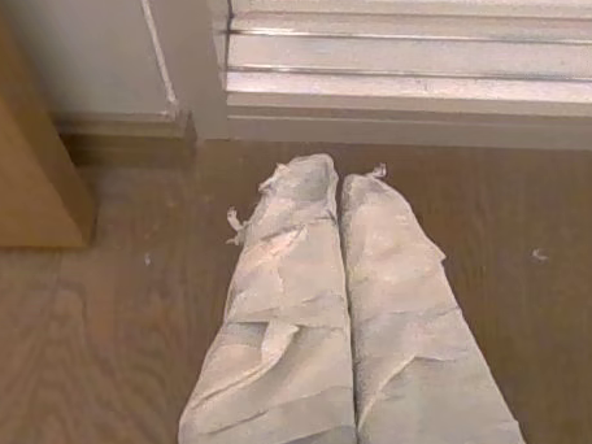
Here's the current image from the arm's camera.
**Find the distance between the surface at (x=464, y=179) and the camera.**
Its depth is about 83.8 cm.

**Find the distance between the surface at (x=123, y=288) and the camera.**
Its depth is about 79.3 cm.

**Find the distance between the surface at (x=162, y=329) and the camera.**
Its depth is about 77.6 cm.

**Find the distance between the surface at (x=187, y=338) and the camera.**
Its depth is about 77.0 cm.

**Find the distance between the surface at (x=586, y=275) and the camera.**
Its depth is about 79.3 cm.

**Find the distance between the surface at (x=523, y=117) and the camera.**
Its depth is about 81.2 cm.

